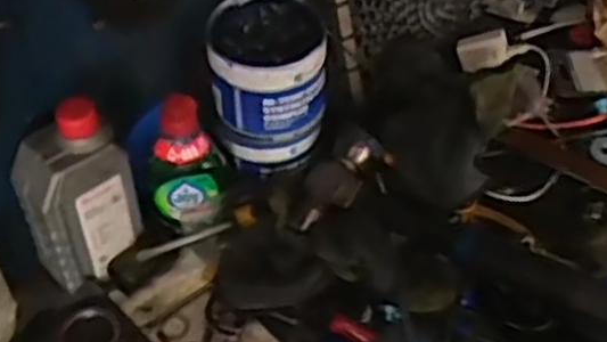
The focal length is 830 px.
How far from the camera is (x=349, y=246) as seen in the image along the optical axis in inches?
25.97

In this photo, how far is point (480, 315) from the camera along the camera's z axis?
2.224ft

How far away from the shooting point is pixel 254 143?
73.7 cm

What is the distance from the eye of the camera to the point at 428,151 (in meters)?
0.734

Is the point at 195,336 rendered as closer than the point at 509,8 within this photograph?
Yes

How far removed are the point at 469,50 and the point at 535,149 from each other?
14.4cm

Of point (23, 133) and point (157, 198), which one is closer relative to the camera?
point (23, 133)

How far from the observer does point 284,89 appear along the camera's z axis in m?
0.688

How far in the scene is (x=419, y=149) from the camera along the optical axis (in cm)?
74.0

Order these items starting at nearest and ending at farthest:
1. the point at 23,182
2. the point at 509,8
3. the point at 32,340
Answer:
the point at 23,182 < the point at 32,340 < the point at 509,8

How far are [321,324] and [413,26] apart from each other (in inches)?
12.00

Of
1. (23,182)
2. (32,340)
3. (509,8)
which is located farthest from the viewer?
(509,8)

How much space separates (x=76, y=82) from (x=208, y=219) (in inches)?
6.37

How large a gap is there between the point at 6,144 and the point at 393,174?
32.9 centimetres

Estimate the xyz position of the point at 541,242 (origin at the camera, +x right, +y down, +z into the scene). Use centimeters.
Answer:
(21.1, 6.3, 72.8)

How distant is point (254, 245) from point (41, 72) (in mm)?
226

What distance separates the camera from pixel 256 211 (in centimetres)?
74.8

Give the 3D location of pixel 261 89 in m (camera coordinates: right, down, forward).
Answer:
(-0.034, -0.067, 0.687)

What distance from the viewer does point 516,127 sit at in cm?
77.8

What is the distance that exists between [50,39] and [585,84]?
1.608 feet

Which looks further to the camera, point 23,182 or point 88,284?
point 88,284

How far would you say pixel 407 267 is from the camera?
0.658 m

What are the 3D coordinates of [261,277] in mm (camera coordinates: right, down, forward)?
(-35, 89, 696)
